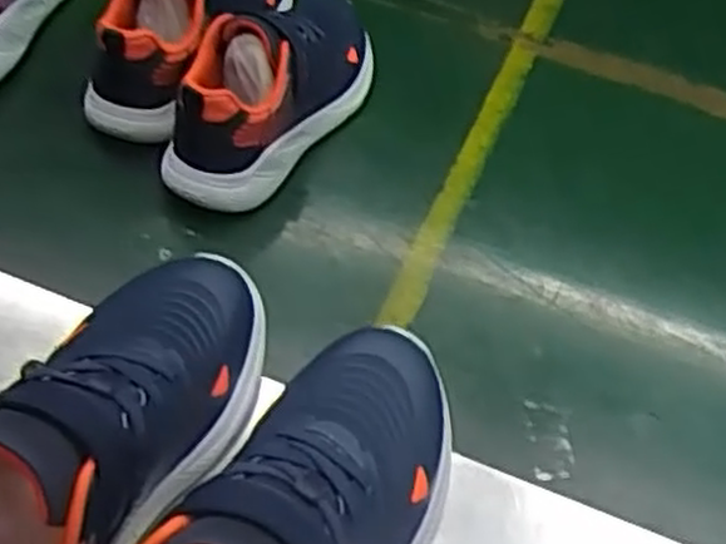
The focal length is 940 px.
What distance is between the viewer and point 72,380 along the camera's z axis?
413mm

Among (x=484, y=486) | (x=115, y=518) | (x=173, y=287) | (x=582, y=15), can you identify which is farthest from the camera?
(x=582, y=15)

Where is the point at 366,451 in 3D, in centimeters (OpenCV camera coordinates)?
(0.2, 8.3, 43.6)

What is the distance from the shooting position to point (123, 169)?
0.642 meters

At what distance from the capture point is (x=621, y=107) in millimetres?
728

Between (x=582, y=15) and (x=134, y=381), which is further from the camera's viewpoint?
(x=582, y=15)

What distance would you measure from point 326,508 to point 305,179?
300mm

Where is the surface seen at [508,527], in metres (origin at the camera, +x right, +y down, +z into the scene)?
(0.119, 0.209, 0.772)

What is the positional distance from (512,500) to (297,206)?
314mm

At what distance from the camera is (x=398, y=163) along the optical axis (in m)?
0.670

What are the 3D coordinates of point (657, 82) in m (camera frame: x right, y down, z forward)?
(0.235, -0.151, 0.742)

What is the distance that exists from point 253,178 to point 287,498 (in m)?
0.271

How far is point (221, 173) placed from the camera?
1.936 ft

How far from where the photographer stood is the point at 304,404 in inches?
17.35

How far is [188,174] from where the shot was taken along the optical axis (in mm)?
595

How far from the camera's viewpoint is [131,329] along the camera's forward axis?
0.460 meters

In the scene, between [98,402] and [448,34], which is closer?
[98,402]

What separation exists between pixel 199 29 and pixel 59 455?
13.09 inches

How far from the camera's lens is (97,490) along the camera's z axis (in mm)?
375

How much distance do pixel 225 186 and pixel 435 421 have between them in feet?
0.717

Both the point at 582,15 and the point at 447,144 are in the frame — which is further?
the point at 582,15

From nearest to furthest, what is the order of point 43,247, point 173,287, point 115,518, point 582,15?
point 115,518
point 173,287
point 43,247
point 582,15

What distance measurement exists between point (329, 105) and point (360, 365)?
0.789 ft
